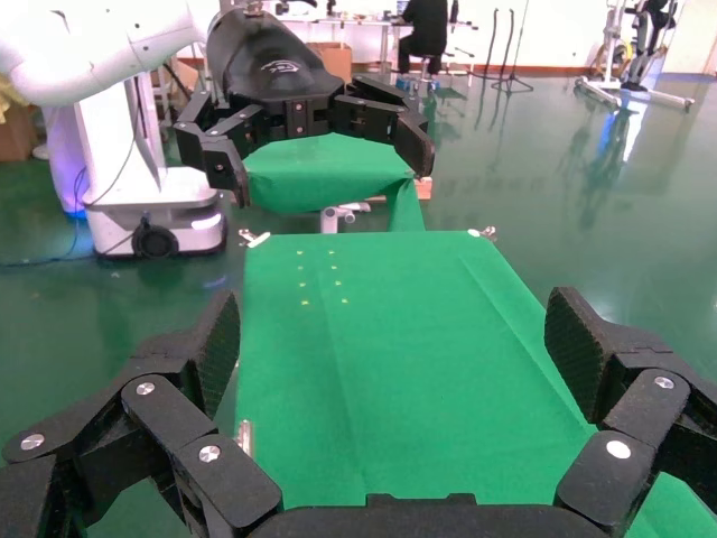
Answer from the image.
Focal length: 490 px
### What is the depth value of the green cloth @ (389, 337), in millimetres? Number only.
841

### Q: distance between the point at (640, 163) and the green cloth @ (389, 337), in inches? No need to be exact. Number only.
117

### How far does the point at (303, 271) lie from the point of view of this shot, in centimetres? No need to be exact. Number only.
101

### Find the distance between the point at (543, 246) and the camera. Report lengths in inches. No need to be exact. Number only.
89

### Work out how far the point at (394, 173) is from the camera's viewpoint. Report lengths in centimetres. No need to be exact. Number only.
147

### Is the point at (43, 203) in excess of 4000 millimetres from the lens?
No

